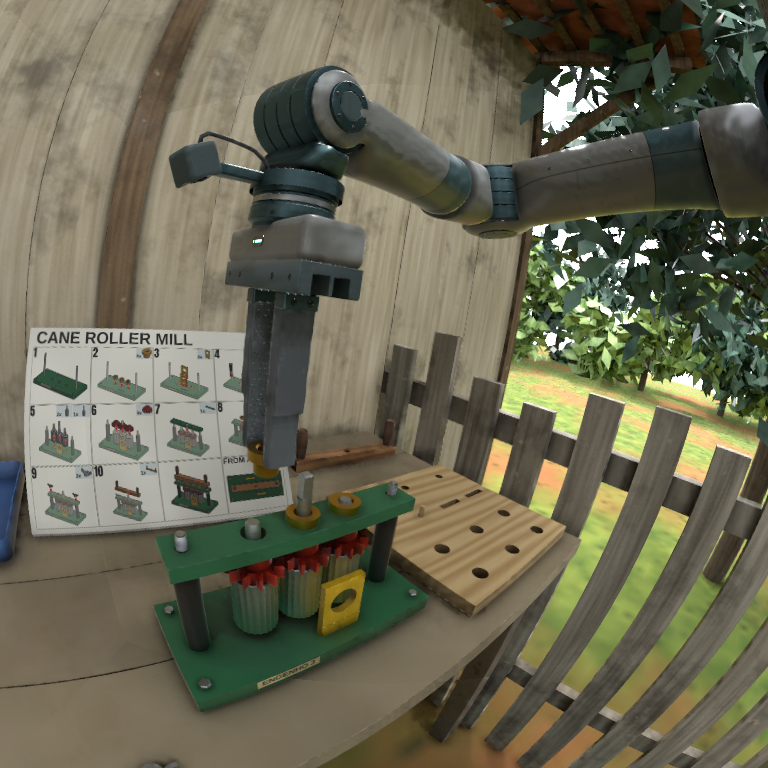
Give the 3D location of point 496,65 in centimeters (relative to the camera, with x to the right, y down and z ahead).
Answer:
(41.8, -118.4, 102.7)

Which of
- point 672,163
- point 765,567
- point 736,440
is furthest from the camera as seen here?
point 736,440

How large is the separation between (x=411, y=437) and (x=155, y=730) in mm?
1074

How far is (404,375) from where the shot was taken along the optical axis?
0.970 metres

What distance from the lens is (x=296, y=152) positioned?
225mm

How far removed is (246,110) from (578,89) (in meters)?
1.253

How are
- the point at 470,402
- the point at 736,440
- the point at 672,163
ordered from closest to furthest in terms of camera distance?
the point at 672,163, the point at 470,402, the point at 736,440

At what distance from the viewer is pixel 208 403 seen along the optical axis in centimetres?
55.0

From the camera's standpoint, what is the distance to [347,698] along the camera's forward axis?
0.273m

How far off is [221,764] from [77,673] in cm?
16.4

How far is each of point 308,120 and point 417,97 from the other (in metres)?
0.920

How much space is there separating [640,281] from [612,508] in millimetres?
1735

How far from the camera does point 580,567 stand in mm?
1705

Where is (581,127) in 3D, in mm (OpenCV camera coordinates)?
(776, -1008, 1121)

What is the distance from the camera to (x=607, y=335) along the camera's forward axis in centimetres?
972.7

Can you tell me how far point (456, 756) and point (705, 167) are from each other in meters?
1.371

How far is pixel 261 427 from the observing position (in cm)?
30.4

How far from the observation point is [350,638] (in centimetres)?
33.0

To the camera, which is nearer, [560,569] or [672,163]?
[672,163]

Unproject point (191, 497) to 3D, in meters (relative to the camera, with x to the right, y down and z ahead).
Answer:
(-0.284, 0.167, 0.496)

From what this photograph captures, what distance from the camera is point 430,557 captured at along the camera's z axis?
48.7 cm

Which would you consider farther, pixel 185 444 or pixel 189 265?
pixel 189 265
